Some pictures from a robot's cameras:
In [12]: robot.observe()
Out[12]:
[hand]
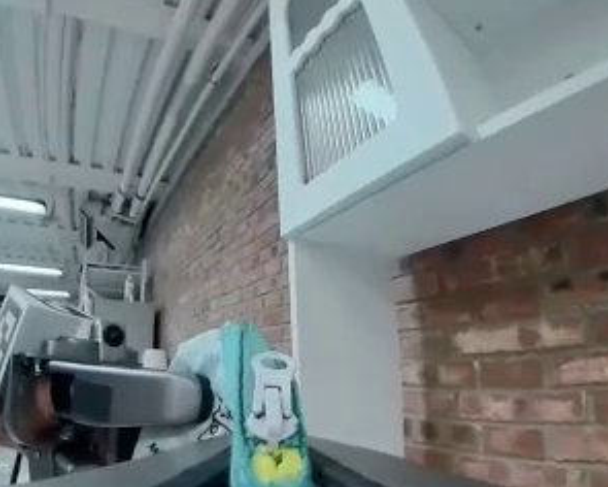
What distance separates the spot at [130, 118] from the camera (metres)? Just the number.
2.28
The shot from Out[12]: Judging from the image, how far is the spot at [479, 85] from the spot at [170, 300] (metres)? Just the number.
2.29
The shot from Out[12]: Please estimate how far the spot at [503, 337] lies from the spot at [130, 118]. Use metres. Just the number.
2.78
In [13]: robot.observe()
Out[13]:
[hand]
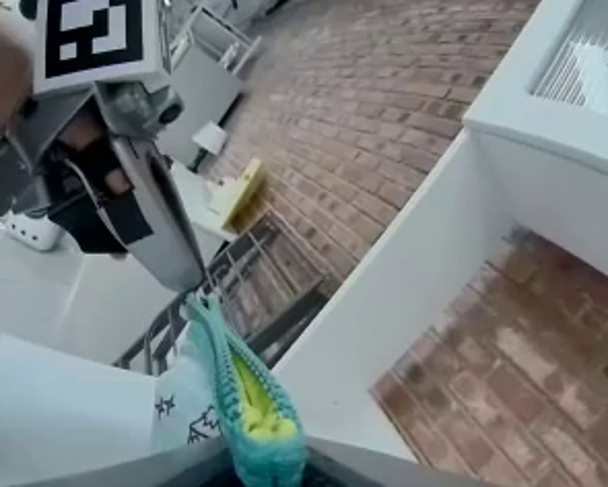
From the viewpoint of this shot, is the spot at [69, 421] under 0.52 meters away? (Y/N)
Y.
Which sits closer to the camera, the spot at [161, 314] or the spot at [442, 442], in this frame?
spot at [442, 442]
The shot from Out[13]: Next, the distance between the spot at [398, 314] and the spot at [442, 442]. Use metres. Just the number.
0.27
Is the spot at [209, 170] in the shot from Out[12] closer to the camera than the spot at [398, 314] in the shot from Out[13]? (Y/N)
N.
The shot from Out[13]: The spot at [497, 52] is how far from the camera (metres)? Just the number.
0.78
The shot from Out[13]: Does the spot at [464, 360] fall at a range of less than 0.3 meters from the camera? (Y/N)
N.
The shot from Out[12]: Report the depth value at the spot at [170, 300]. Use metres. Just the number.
2.19
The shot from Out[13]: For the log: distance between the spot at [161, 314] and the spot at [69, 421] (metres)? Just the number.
0.98
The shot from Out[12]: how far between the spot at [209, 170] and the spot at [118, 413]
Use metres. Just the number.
1.89
